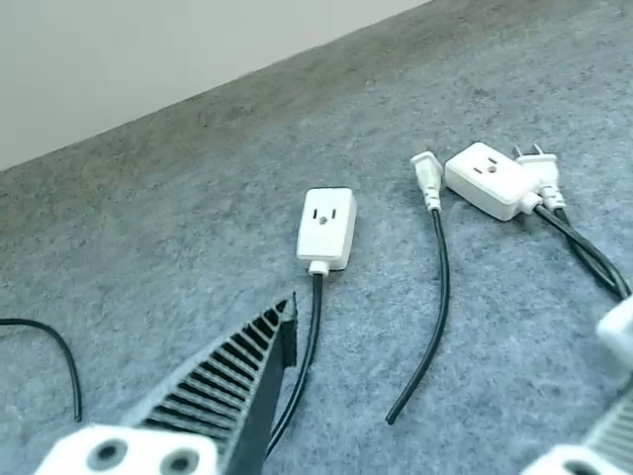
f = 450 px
the spot at pixel [225, 429] observed depth = 8 cm
the spot at pixel [193, 415] vs the spot at pixel [537, 176] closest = the spot at pixel [193, 415]
the spot at pixel [406, 138] depth estimate = 32 cm
the spot at pixel [225, 429] to the spot at pixel [166, 173] straight line = 31 cm
the spot at pixel [166, 173] z distance from camera = 37 cm
sensor-to-spot at pixel [441, 252] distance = 25 cm
the spot at pixel [352, 144] distance from viewpoint = 33 cm
